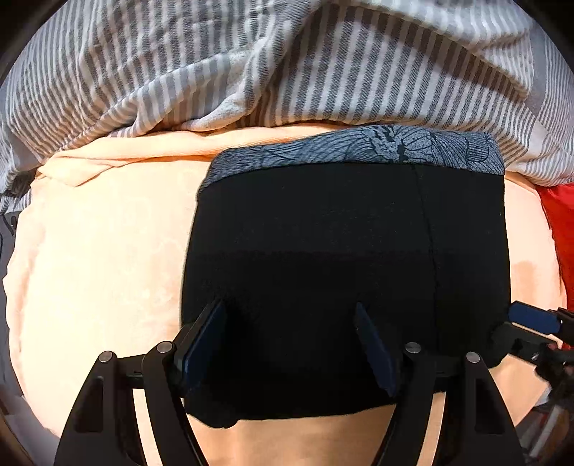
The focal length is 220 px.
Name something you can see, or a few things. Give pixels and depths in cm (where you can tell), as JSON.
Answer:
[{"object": "grey-and-white striped duvet", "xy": [287, 61]}, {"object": "black pants", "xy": [341, 258]}, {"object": "blue-grey leaf-patterned band", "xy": [359, 151]}, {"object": "peach blanket", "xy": [100, 258], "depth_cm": 18.2}]

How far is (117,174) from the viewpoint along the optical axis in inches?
8.26

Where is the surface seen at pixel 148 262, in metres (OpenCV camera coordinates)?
(-0.137, 0.019, 0.188)

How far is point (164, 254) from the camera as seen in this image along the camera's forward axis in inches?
7.60

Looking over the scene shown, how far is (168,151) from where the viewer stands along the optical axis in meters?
0.205

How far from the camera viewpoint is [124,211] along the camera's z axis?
0.199 m

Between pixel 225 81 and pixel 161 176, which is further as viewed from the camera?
pixel 161 176

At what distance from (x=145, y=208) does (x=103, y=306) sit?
12.0 centimetres

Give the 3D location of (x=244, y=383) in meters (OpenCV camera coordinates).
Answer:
(-0.024, 0.079, 0.106)

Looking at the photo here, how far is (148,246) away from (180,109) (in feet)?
0.470

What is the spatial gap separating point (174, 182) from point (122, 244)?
0.090 m

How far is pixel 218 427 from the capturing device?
0.099 metres

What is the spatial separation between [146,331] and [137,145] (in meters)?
0.208

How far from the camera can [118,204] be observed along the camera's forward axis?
201 mm

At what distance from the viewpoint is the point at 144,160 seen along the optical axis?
21.7 cm

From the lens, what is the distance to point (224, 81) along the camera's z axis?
152mm
